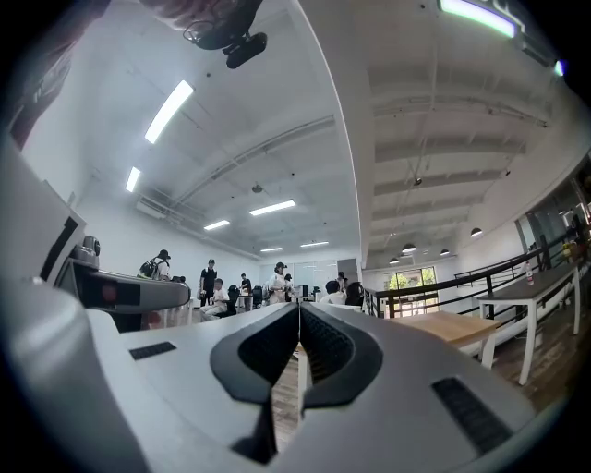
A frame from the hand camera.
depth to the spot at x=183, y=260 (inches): 175.7
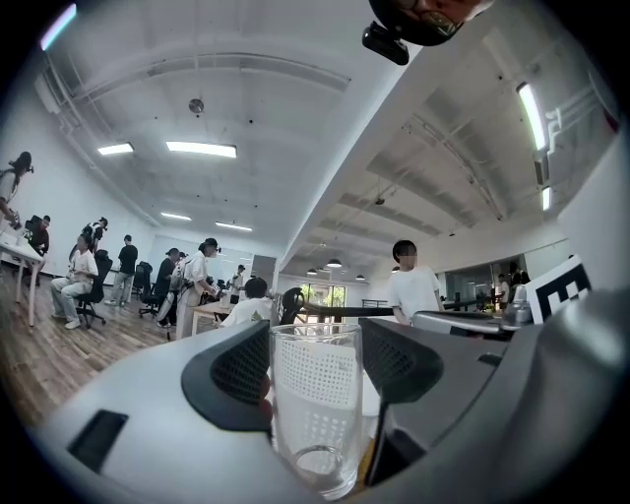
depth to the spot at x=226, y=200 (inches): 174.3
